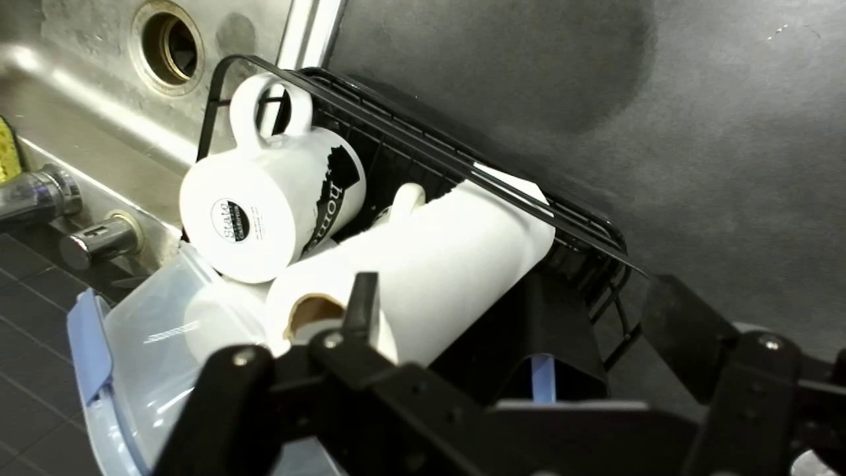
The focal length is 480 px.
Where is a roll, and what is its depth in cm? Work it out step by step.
Location: (459, 250)
Edges: (383, 225), (444, 349)
Size in pixels = sqrt((444 - 383)**2 + (349 - 225)**2) = 138 px
True size ~ 6.2 cm
Depth = focal length * true size / size in pixels = 480 * 6.2 / 138 = 21.6 cm
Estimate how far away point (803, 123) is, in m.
0.32
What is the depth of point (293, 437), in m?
0.11
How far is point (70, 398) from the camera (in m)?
0.50
